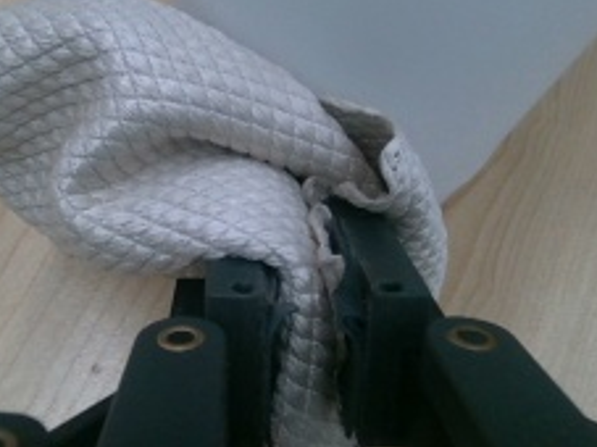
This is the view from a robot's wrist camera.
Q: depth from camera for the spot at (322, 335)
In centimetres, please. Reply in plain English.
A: The camera is separated from the spot at (322, 335) by 9 cm.
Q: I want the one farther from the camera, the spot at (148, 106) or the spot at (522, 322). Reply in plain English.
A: In this photo, of the spot at (148, 106) and the spot at (522, 322), the more distant one is the spot at (522, 322).
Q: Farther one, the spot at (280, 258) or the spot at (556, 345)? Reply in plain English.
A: For the spot at (280, 258) versus the spot at (556, 345), the deeper object is the spot at (556, 345).
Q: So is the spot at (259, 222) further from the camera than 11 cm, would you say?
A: no
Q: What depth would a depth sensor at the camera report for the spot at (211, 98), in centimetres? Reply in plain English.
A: From where the picture was taken, the spot at (211, 98) is about 8 cm away.
